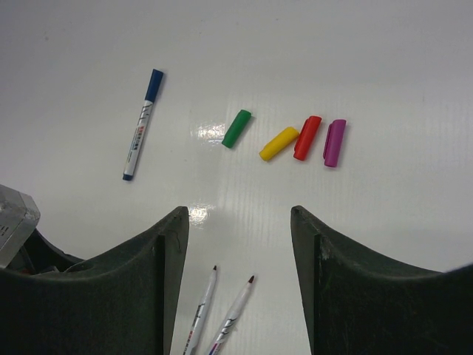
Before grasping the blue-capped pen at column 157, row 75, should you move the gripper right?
no
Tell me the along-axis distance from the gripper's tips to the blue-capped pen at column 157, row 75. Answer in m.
0.238
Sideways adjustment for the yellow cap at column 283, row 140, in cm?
right: 4.1
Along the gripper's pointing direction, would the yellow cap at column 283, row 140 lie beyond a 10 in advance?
no
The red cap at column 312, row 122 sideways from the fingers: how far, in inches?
right: 2.6
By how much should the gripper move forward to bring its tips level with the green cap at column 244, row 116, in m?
0.153
